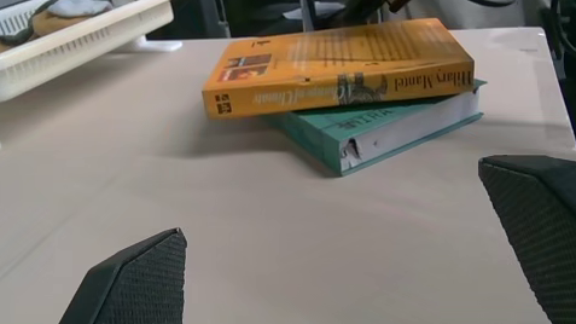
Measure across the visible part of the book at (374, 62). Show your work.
Physical size ≈ 22.3 cm
Endpoints: (208, 81), (466, 53)
Size in the image = sqrt((466 - 208)^2 + (81 - 53)^2) = 260 px
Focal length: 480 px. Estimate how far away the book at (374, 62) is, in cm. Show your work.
Distance = focal length * physical size / size in the image = 480 * 22.3 / 260 = 41.2 cm
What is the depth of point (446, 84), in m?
0.392
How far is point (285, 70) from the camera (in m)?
0.418
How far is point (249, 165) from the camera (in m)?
0.390
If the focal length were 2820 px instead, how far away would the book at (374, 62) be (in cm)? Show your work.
Distance = focal length * physical size / size in the image = 2820 * 22.3 / 260 = 241.9 cm
